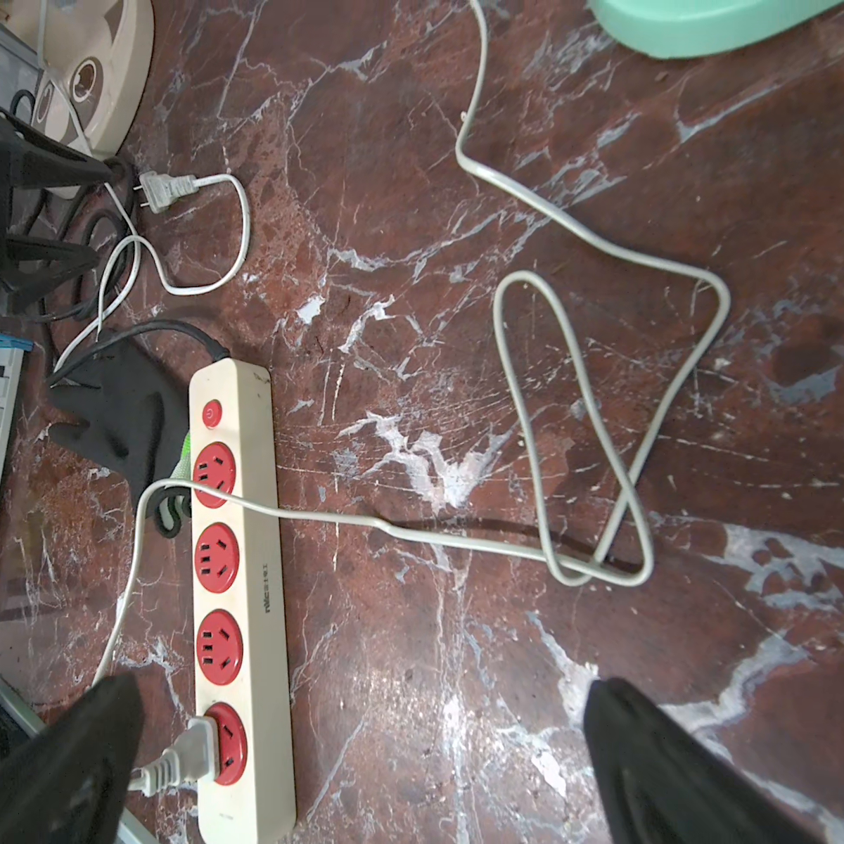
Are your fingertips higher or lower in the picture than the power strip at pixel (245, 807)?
higher
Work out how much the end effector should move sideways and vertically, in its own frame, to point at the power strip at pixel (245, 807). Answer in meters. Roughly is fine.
0.06 left, 0.18 down
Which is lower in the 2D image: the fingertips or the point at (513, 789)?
the point at (513, 789)
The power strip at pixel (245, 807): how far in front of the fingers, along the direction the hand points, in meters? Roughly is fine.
0.07
